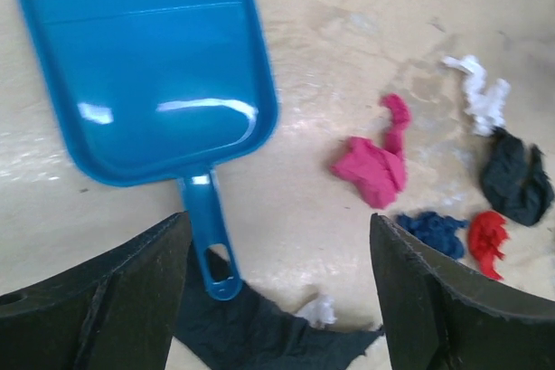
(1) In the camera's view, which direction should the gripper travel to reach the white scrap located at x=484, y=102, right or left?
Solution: right
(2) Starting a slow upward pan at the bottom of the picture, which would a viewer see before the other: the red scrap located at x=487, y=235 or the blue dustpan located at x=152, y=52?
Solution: the red scrap
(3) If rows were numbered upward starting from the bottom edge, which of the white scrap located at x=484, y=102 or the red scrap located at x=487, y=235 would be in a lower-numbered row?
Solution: the red scrap
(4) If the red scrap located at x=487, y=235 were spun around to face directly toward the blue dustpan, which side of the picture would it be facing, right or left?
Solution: left
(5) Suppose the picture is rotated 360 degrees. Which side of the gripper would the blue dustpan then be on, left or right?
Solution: left
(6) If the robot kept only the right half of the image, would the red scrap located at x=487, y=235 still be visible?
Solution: yes
